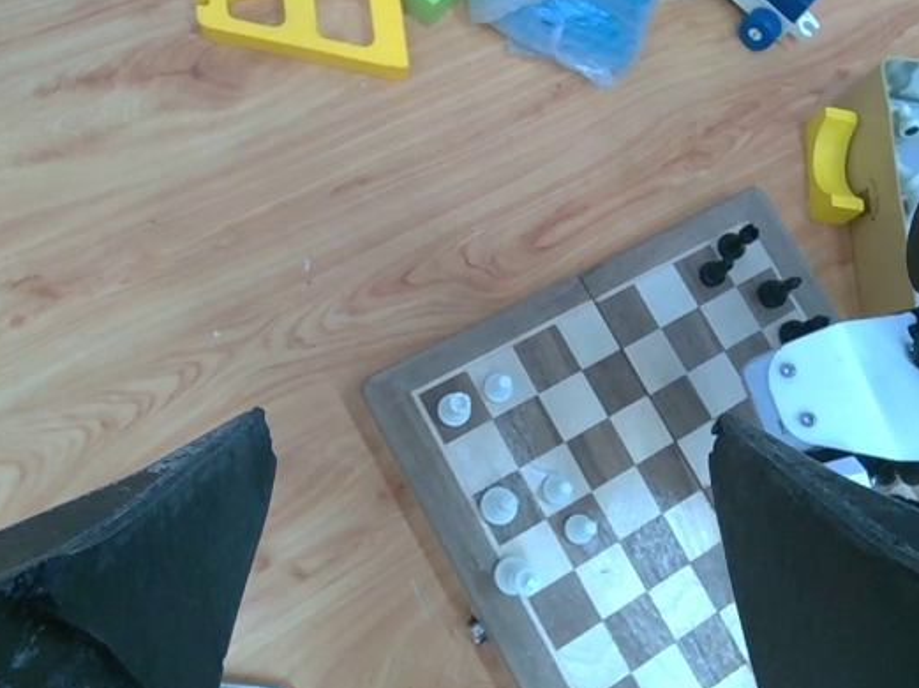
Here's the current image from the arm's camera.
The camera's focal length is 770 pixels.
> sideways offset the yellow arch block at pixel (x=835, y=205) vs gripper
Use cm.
22.3 centimeters to the right.
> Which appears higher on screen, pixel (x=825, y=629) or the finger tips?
The finger tips.
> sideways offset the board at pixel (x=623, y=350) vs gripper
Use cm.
7.3 centimeters to the right.
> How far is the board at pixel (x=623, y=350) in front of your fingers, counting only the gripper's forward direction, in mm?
196 millimeters.
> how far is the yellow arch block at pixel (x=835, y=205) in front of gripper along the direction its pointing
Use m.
0.306 meters.
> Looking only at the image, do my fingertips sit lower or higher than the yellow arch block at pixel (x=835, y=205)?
Lower.
